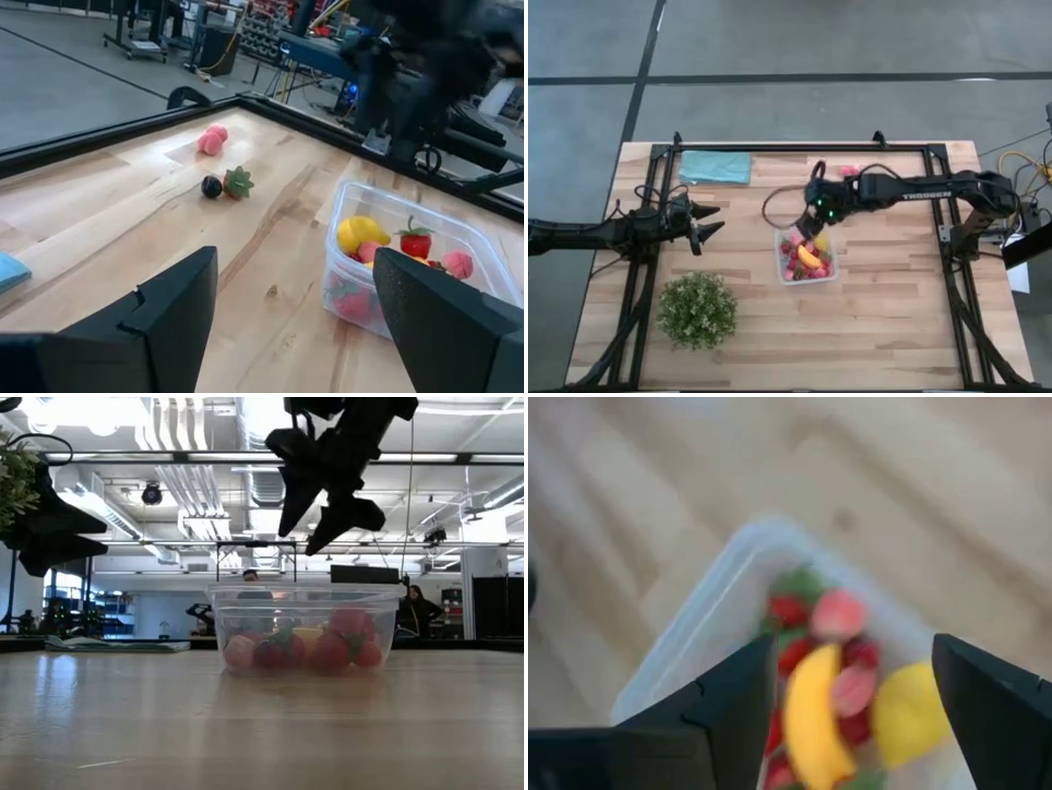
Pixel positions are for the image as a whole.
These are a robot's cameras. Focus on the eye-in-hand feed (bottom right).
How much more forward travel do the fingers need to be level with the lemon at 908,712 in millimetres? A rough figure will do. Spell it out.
eighty millimetres

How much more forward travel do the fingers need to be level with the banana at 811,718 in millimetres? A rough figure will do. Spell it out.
eighty-three millimetres

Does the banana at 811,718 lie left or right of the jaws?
left

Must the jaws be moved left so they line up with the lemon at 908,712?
no

